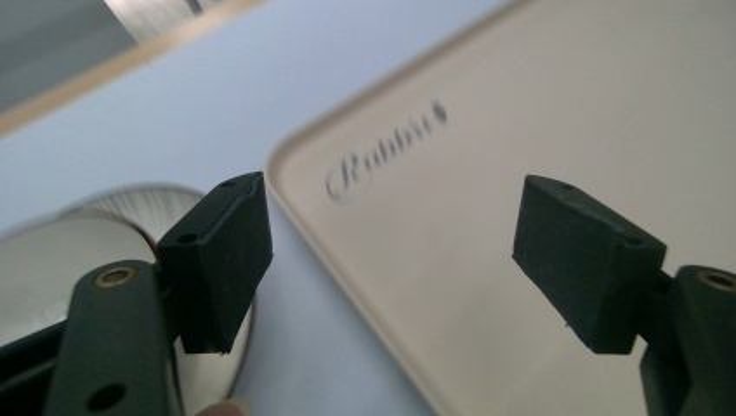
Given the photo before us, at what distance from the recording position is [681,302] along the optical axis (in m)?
0.065

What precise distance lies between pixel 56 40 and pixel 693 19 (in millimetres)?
1820

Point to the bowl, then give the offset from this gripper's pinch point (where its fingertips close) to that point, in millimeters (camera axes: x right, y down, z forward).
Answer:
[54,260], offset (-144, 28, 59)

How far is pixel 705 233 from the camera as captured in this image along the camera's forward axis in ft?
0.595

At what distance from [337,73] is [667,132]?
0.760ft

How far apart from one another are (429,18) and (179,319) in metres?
0.335

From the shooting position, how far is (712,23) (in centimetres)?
26.3

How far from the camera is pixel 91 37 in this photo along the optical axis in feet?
4.660

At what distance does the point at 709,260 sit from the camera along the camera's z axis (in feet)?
0.570

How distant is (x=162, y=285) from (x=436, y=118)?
8.52 inches

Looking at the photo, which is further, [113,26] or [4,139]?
[113,26]

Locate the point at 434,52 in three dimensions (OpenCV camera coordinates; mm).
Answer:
(51, -120, 290)

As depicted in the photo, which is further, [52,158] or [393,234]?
[52,158]

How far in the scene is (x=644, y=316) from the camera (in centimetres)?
7.4

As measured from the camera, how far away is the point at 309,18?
1.223 feet

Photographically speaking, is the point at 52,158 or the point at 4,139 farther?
the point at 4,139

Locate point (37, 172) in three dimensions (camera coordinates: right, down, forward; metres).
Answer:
(-0.274, -0.030, 0.309)

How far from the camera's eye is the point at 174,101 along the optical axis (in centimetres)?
33.3
